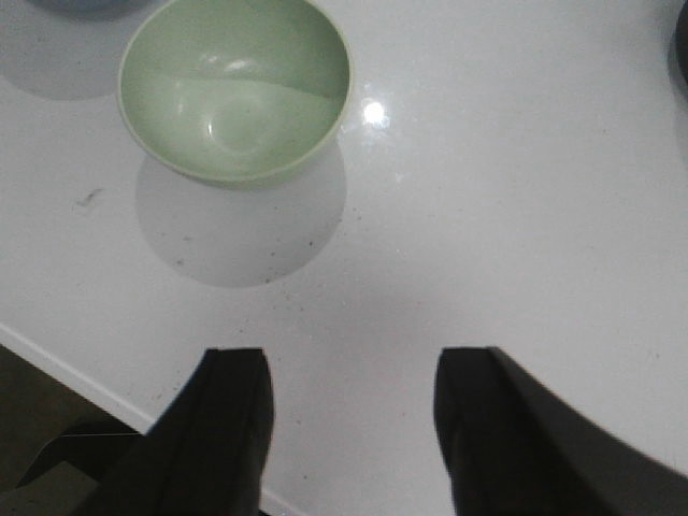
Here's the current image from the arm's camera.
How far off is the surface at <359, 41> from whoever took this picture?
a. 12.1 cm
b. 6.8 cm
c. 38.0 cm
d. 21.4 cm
c.
